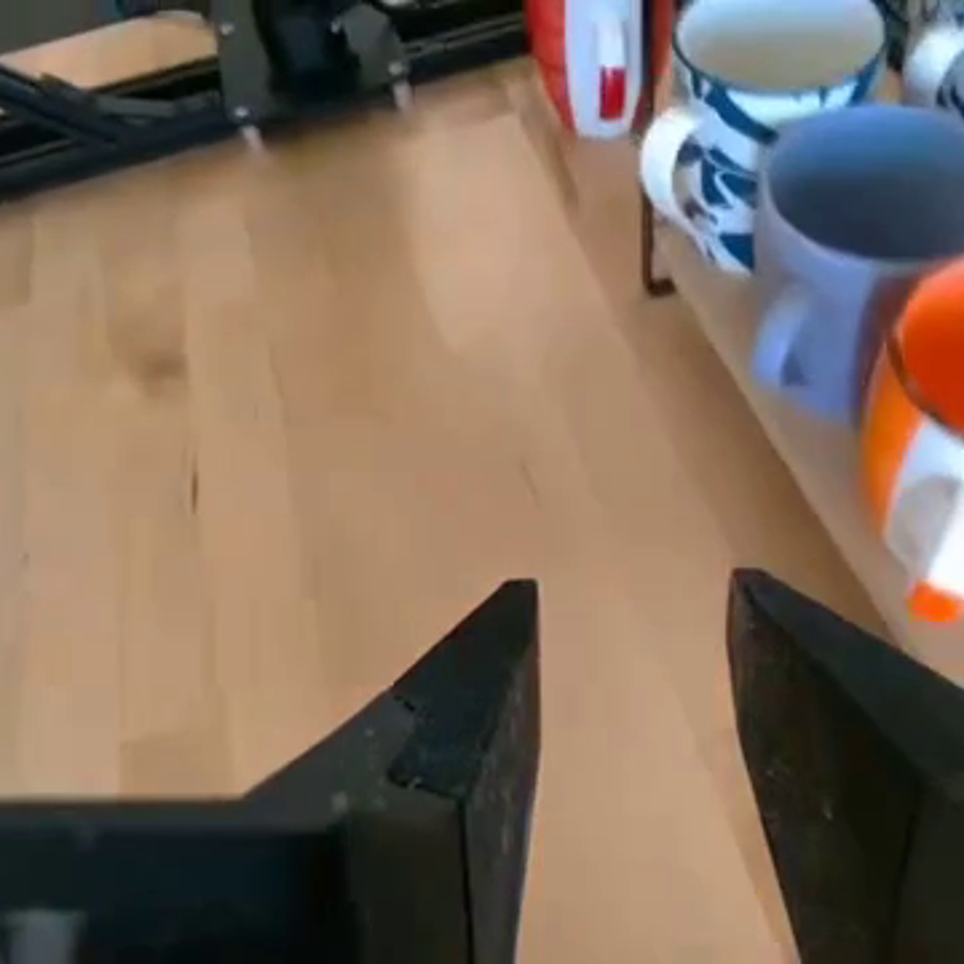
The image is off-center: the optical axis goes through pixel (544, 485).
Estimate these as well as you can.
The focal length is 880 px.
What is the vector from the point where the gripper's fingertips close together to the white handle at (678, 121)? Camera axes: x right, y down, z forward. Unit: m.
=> (0.043, -0.161, 0.234)
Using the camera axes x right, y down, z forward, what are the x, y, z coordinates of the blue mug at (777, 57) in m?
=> (0.092, -0.167, 0.343)
